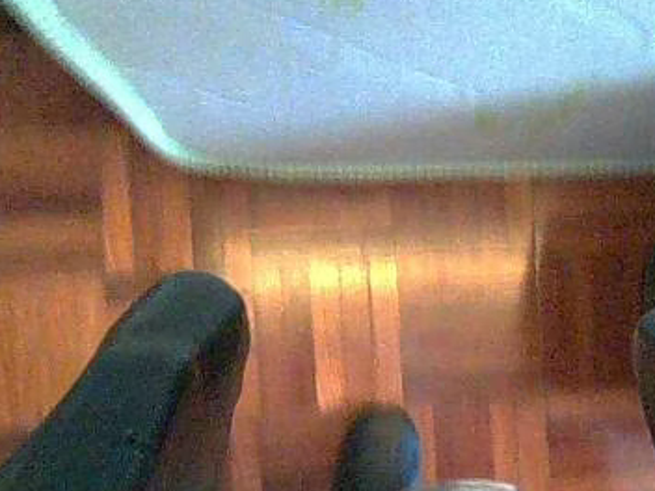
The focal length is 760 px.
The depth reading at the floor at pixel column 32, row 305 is 0.654 m.
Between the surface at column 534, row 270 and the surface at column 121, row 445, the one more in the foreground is the surface at column 121, row 445.
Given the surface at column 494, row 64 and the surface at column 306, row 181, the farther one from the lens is the surface at column 306, row 181.
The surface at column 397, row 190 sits 0.666 m from the camera.
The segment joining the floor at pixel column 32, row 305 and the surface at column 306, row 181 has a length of 0.251 m.
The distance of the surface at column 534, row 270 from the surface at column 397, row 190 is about 0.140 m.
